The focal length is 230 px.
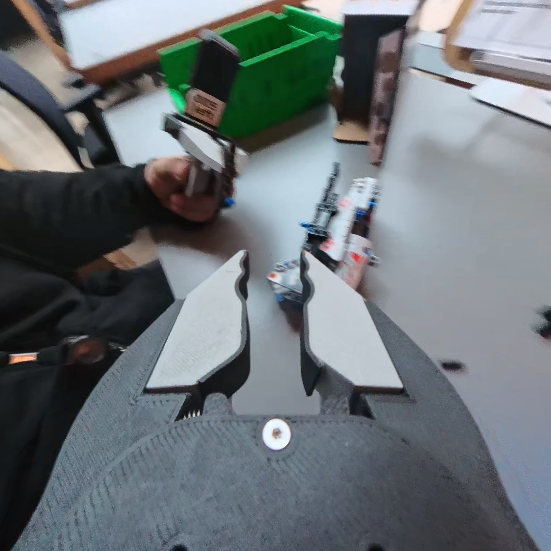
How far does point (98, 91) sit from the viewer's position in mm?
812

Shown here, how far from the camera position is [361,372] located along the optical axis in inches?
2.64

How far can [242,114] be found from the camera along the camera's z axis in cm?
40.2

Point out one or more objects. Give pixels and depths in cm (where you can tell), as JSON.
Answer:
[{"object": "green bin", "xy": [262, 74], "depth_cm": 36.4}, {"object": "dark box", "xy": [369, 83]}]

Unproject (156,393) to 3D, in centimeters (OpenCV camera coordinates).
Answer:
(-3.2, 3.1, 6.2)

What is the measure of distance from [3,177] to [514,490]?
568 mm

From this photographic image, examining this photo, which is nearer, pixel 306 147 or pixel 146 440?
pixel 146 440

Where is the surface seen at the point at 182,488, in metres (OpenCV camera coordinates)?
(-0.017, 0.039, 0.042)

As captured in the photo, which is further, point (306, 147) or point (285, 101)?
point (285, 101)

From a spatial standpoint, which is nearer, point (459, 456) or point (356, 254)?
point (459, 456)

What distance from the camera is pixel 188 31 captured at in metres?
0.599

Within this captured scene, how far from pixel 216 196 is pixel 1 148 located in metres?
3.954

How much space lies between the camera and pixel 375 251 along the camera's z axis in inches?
10.34

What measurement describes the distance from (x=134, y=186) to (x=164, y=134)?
0.287m

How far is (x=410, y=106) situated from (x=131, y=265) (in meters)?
1.299

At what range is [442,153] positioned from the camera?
32.7 cm

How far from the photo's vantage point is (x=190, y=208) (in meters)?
0.277

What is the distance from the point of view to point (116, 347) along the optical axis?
237 millimetres
